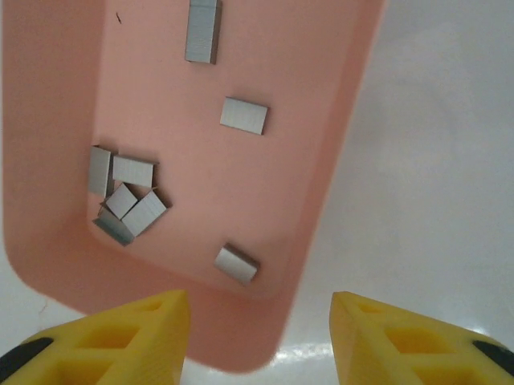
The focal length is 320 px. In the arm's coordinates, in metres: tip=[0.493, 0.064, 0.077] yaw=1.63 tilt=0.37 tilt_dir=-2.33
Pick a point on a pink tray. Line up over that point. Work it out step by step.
Pink tray: at (90, 78)
Where the gripper would land: (290, 239)
Gap right in the picture ~ -0.100 m
Gap up in the picture ~ 0.076 m
Picture right, in the arm's axes = (cos(yaw), sin(yaw)) = (cos(1.63), sin(1.63)) = (-0.059, 0.998)
Picture up, in the arm's axes = (-sin(yaw), cos(yaw)) = (-0.998, -0.059)
Move = gap right * picture right + gap up * picture up = -0.100 * (-0.059, 0.998) + 0.076 * (-0.998, -0.059) = (-0.070, -0.104) m
New position = tip + move = (0.493, 0.064) + (-0.070, -0.104) = (0.423, -0.040) m
Length of the move = sqrt((-0.070)**2 + (-0.104)**2) = 0.125 m
Already lined up (within 0.02 m)? 0.125 >= 0.02, so no
